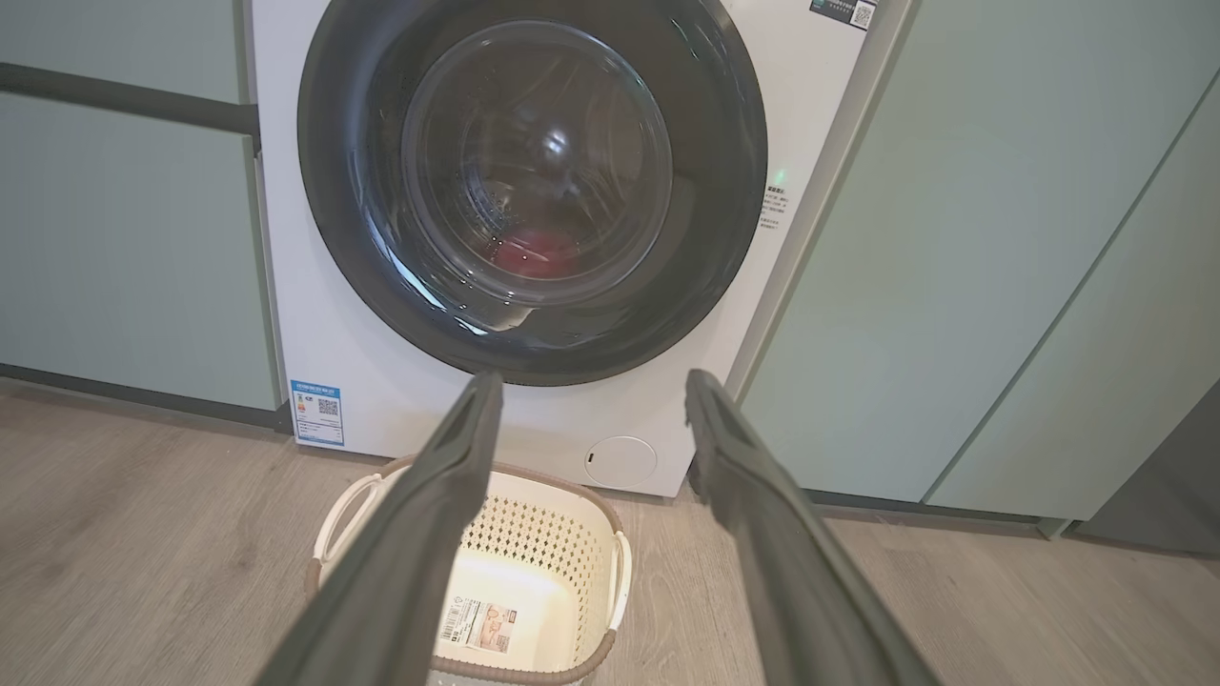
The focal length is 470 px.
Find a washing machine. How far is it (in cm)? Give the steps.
Location: (539, 155)
Edge pixels: (270, 248), (780, 248)
Apparent span = 780 - 270 = 510 px
True span ~ 61.2 cm
Depth = focal length * true span / apparent span = 470 * 61.2 / 510 = 56.4 cm
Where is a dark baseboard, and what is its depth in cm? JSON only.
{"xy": [273, 420], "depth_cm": 69.5}
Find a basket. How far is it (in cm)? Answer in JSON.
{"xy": [539, 579], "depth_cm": 61.7}
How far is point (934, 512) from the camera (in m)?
0.848
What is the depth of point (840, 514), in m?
0.877
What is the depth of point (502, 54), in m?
0.477
